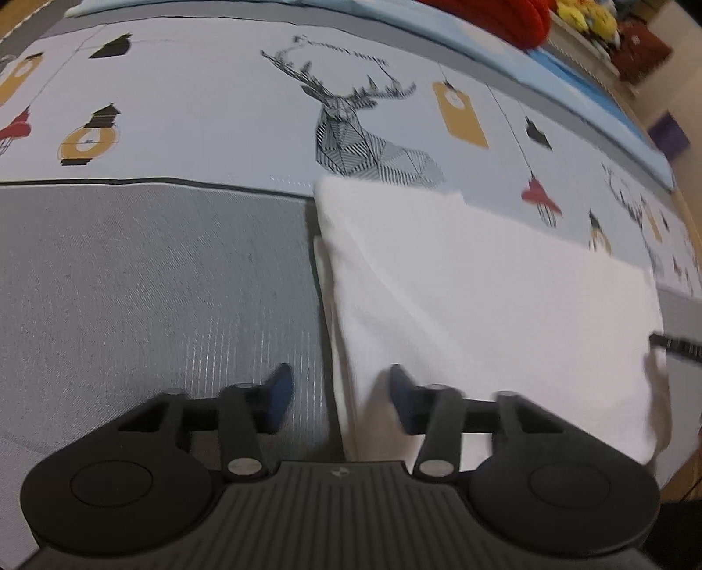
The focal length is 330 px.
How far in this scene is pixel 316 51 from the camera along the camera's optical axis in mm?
320

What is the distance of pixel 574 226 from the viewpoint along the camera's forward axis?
345 millimetres

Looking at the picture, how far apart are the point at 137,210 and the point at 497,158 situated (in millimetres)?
375

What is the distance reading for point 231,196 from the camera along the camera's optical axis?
0.724ft

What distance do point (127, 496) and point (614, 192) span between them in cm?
74.2

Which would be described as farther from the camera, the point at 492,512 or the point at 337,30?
the point at 337,30

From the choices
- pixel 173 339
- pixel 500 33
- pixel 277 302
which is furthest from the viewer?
pixel 500 33

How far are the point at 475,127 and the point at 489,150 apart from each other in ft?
0.13

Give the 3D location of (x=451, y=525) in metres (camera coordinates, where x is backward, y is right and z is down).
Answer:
(-0.044, 0.019, 0.040)

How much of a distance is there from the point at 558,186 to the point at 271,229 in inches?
15.50

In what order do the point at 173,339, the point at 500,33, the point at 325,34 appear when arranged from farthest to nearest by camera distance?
the point at 500,33 → the point at 325,34 → the point at 173,339

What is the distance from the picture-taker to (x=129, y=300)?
17.6cm

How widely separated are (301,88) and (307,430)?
1.008 ft

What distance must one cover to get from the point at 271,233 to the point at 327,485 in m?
0.19

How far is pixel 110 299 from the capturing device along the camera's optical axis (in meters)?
0.17

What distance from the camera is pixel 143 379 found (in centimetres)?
16.3

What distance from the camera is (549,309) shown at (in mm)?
255

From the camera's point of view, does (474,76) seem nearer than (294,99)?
No

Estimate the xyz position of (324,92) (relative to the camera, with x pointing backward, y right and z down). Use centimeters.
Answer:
(-29.1, -1.9, -20.7)

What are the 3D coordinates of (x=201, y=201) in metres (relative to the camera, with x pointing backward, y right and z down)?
(-0.213, -0.102, -0.066)

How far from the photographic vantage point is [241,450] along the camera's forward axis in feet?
0.21

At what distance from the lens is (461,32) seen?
0.46 meters

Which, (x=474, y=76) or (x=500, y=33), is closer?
(x=474, y=76)
